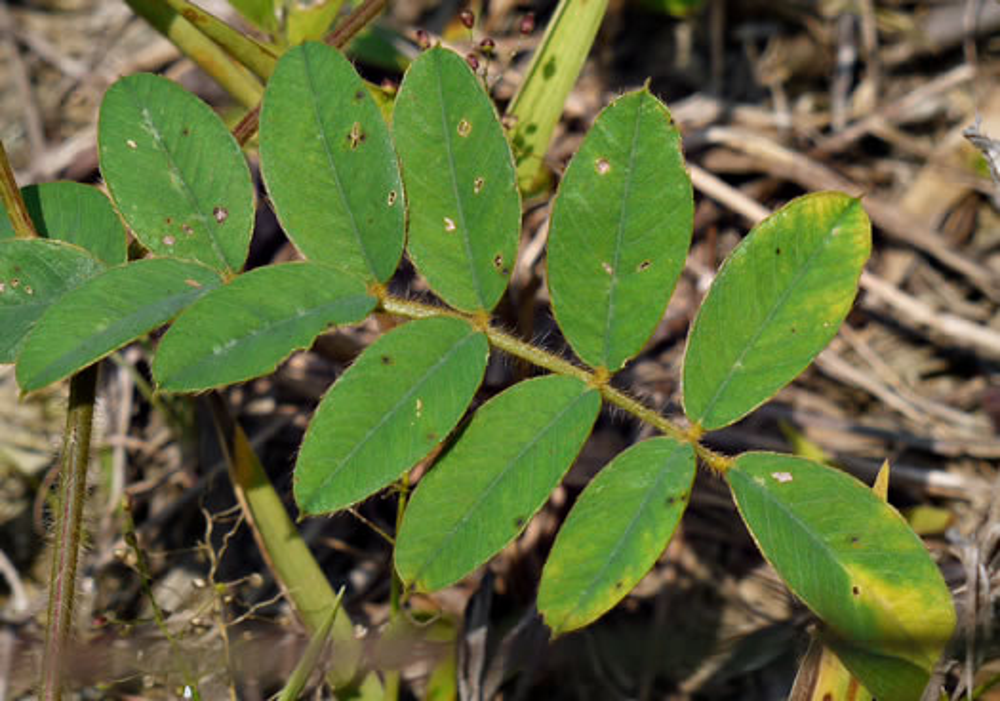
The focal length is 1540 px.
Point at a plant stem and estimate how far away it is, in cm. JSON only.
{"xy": [566, 370], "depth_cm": 14.0}
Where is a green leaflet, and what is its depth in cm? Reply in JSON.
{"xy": [620, 231], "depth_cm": 13.7}
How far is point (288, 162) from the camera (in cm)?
14.1
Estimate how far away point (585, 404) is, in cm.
13.8
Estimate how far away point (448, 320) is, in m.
0.139
